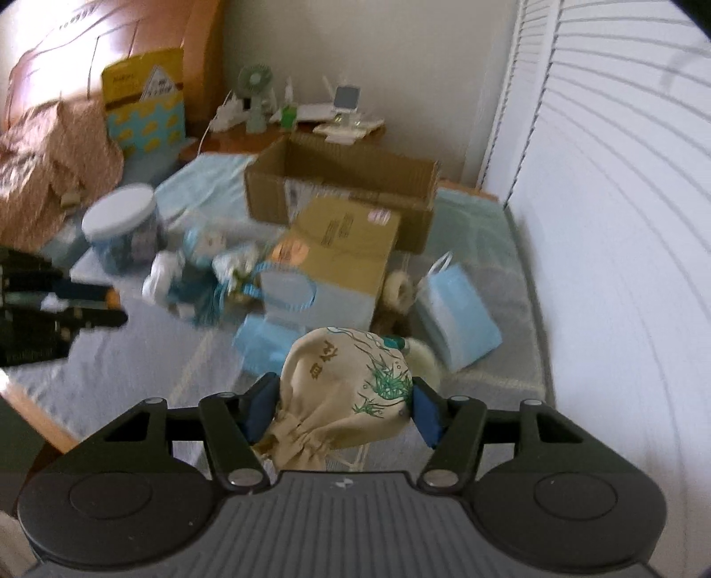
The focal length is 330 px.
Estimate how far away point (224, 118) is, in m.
0.820
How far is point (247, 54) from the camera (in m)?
0.840
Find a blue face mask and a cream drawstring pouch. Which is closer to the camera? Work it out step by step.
Blue face mask: pixel (460, 328), depth ≈ 26.2 cm
Cream drawstring pouch: pixel (346, 386), depth ≈ 12.1 cm
Comparison: 12.1 < 26.2
Closer: cream drawstring pouch
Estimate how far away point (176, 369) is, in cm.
25.4
